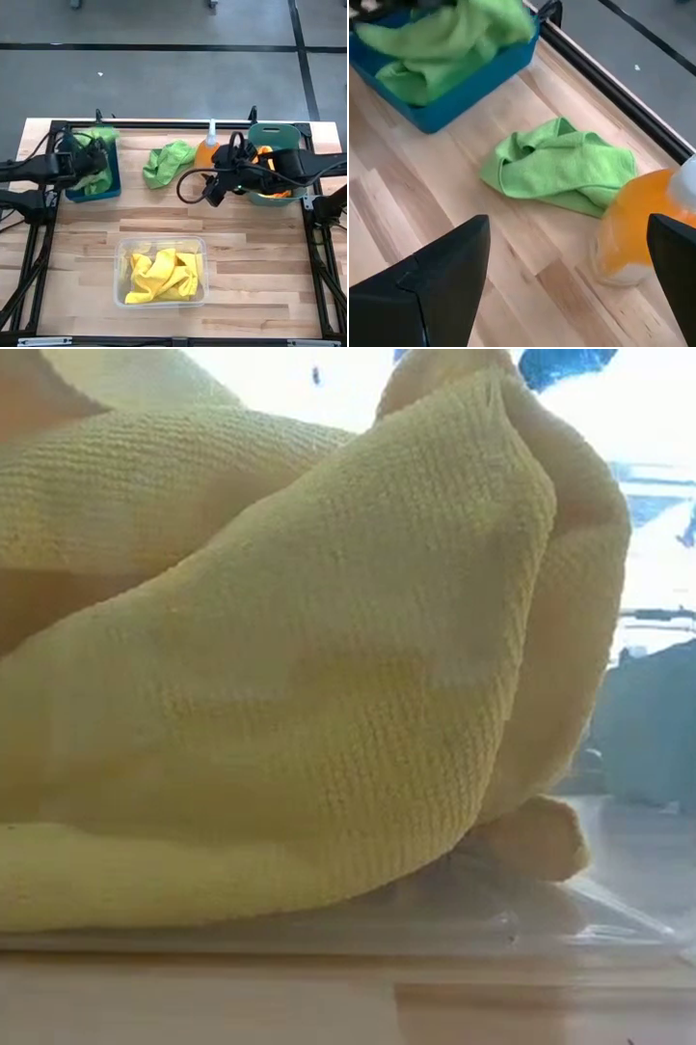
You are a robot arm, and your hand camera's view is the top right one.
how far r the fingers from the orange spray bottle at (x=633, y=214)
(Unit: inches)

roughly 6.2 in

